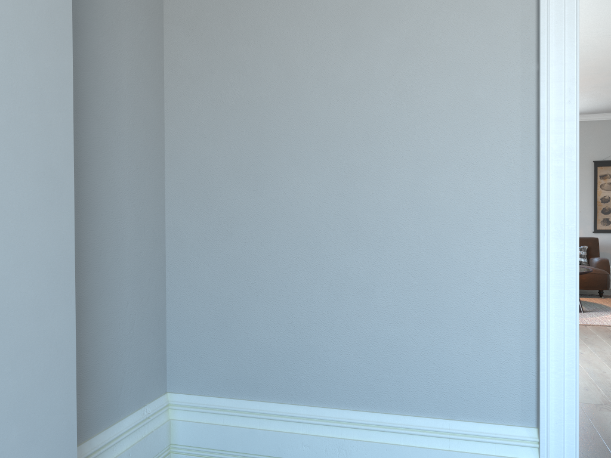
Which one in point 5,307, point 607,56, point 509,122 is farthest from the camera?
point 607,56

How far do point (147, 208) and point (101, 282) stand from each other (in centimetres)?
41

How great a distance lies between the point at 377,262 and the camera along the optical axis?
2.09 m

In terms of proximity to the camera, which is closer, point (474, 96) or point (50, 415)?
point (50, 415)

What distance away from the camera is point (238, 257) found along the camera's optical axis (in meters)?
2.25

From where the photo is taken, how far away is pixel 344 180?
2.12 meters

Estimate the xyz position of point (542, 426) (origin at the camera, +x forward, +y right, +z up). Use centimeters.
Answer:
(189, 85, -72)

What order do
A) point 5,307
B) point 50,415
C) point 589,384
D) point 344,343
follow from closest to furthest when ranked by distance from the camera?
point 5,307
point 50,415
point 344,343
point 589,384

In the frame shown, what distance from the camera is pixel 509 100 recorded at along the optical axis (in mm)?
1947

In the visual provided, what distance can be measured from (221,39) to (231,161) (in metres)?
0.53

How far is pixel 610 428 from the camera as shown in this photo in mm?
2813

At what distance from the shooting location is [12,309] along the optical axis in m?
1.20

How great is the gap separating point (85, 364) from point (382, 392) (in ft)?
3.66

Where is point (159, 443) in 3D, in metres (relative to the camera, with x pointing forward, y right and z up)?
(2.22, -0.61, -0.91)

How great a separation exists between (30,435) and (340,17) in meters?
1.77

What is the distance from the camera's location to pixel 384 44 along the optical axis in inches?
81.5

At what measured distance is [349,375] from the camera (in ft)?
6.98

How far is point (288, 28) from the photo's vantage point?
7.15 feet

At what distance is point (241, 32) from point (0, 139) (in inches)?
51.3

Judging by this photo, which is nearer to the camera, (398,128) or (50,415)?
(50,415)

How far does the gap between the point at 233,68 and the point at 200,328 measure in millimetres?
1129

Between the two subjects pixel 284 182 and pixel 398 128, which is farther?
pixel 284 182

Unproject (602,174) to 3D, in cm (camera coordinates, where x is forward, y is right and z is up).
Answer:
(828, 465, 80)
